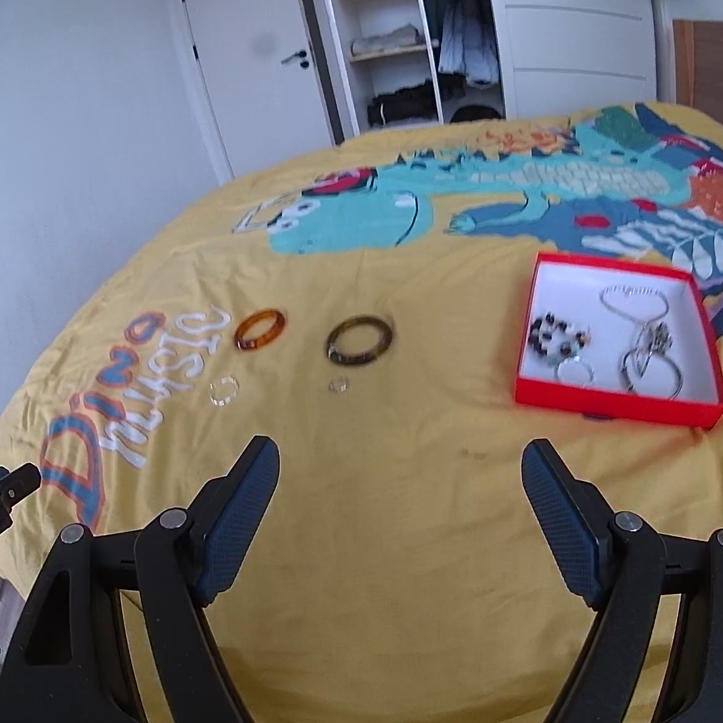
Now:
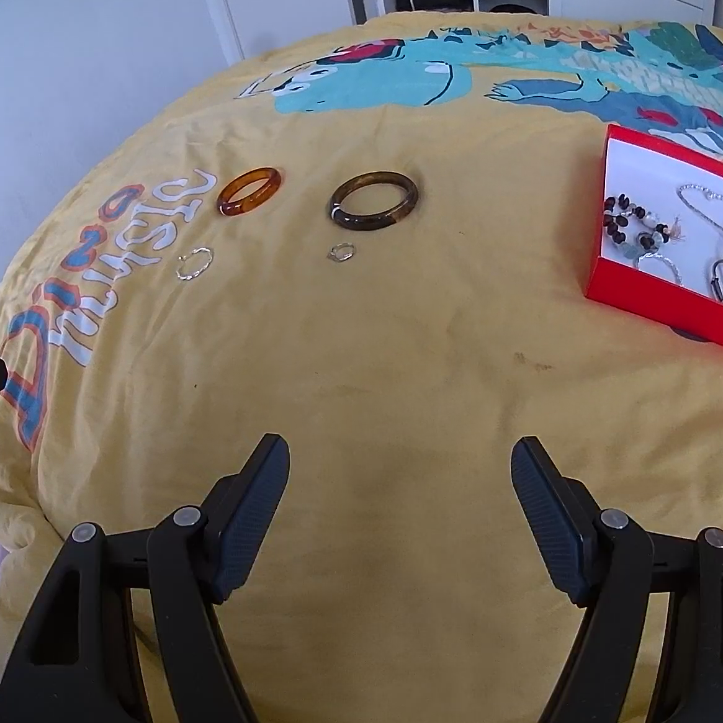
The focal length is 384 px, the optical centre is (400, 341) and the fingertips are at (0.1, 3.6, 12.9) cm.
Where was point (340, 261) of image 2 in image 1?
[337, 391]
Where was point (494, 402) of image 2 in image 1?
[447, 483]
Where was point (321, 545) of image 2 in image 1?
[324, 593]
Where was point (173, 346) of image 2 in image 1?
[217, 455]
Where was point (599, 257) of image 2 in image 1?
[518, 377]
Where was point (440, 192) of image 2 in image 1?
[408, 330]
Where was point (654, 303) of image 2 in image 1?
[566, 401]
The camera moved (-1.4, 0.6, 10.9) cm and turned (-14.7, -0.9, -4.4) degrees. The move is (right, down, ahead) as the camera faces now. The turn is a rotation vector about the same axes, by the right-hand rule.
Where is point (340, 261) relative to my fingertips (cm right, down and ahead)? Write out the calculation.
Match in image 1: (337, 391)
Lens distortion: too large to triangulate
Depth ≈ 27.4 cm
Right of the camera ≈ -4.4 cm
Down from the camera ≈ -5.9 cm
From the fingertips = (right, down, depth) − fingertips = (-4.4, -5.9, 27.4) − (0.1, 3.6, 12.9) = (-4.5, -9.5, 14.5) cm
Is that point where the fingertips would close? no
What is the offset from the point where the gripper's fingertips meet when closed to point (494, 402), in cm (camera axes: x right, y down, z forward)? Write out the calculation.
Match in image 1: (447, 483)
Lens distortion: small
Without the rotation = (447, 483) rotated by (14.7, 0.9, 4.4) degrees = (443, 382)
Parallax in x = 443 − 494 = -51 px
Pixels from centre = 443 − 400 = 43 px
Depth = (focal length × move right − pixels from centre × move ahead) / parallax = (384 × (-1.4) − 43 × 10.9) / (-51) = (-537.6 − 468.7) / (-51) = -1006.3 / (-51) = 19.7 cm
Right of the camera ≈ 5.0 cm
Down from the camera ≈ 3.2 cm
From the fingertips = (right, down, depth) − fingertips = (5.0, 3.2, 19.7) − (0.1, 3.6, 12.9) = (4.9, -0.4, 6.8) cm
Is that point where the fingertips would close? no
